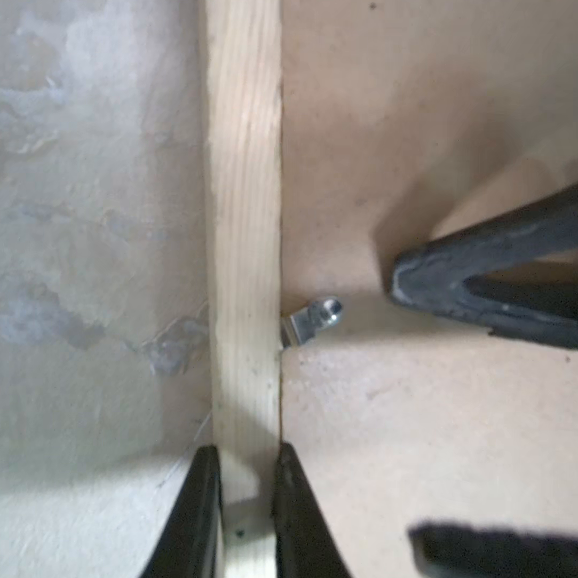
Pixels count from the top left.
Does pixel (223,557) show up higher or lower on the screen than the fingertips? In the image, pixel (223,557) appears lower than the fingertips.
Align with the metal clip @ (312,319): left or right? The metal clip @ (312,319)? right.
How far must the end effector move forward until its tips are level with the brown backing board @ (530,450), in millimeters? The brown backing board @ (530,450): 18 mm.
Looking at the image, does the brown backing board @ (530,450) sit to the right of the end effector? Yep
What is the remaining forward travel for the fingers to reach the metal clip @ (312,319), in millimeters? Something like 18 mm.
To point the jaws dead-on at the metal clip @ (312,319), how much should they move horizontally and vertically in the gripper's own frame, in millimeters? Move the gripper 19 mm to the right and 31 mm up.
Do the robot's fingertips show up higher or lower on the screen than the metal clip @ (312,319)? In the shot, the robot's fingertips appear lower than the metal clip @ (312,319).
